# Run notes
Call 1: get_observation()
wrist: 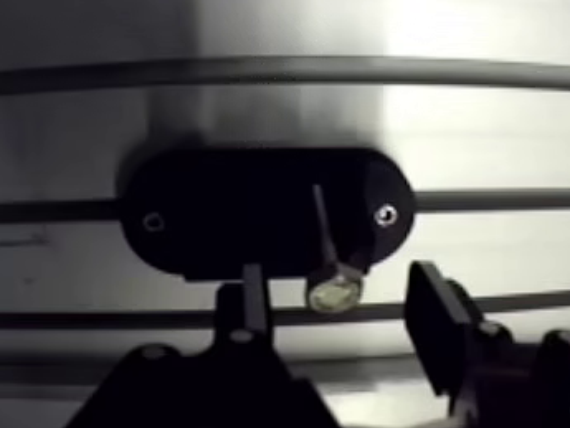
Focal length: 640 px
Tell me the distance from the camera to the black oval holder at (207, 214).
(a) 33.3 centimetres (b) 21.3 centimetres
(b) 21.3 centimetres
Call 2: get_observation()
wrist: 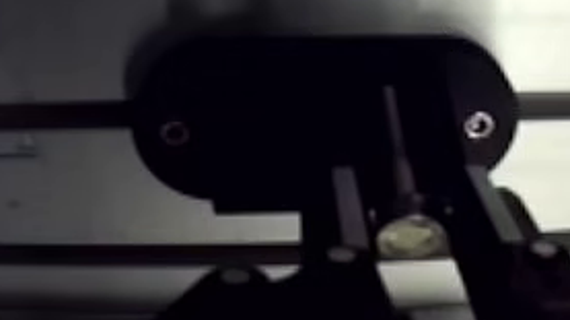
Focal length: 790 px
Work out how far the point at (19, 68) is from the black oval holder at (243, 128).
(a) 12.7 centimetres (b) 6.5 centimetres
(b) 6.5 centimetres
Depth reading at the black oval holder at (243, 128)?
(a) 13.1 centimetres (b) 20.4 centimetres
(b) 20.4 centimetres
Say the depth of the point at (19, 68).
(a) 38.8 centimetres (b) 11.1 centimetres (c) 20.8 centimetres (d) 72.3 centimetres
(c) 20.8 centimetres
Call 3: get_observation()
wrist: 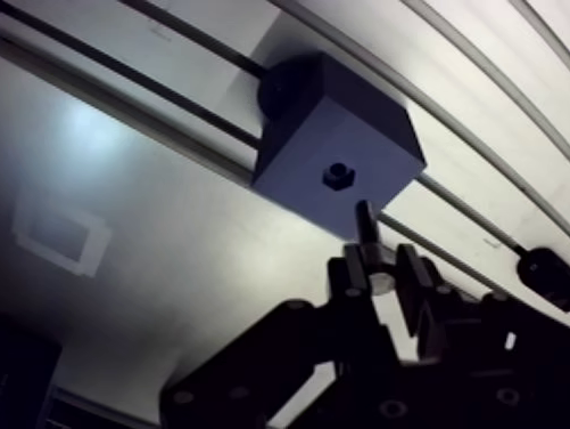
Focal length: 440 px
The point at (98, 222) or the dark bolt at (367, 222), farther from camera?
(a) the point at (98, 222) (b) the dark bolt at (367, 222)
(a) the point at (98, 222)
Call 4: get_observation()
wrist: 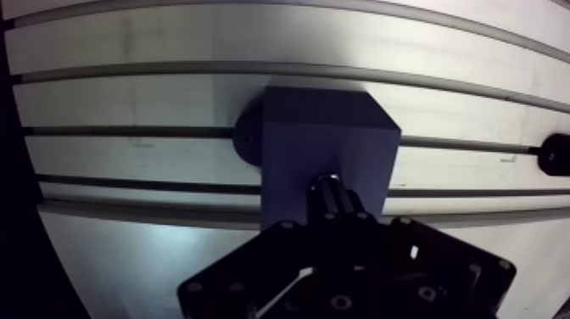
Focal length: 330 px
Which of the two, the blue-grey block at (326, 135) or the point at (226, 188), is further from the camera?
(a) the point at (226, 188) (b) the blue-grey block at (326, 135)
(a) the point at (226, 188)
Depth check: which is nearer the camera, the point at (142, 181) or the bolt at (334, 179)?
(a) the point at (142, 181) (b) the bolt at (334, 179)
(b) the bolt at (334, 179)
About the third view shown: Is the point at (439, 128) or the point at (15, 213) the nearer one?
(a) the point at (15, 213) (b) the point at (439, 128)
(b) the point at (439, 128)
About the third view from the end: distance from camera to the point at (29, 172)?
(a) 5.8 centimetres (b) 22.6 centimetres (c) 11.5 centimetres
(b) 22.6 centimetres
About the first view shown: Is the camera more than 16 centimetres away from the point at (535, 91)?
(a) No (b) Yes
(b) Yes
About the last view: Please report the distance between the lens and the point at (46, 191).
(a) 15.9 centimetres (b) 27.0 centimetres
(b) 27.0 centimetres
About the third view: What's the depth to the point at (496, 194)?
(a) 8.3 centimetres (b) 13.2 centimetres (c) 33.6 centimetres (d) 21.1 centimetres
(c) 33.6 centimetres
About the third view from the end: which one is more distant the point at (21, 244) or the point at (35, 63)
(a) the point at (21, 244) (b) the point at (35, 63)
(a) the point at (21, 244)
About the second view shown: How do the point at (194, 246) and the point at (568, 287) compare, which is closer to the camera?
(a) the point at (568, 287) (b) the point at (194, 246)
(a) the point at (568, 287)
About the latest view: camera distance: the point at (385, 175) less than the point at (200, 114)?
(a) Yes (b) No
(a) Yes
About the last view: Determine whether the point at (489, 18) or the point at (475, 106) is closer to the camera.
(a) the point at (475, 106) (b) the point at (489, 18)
(b) the point at (489, 18)
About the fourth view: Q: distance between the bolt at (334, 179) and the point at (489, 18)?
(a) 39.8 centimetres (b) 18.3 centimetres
(b) 18.3 centimetres
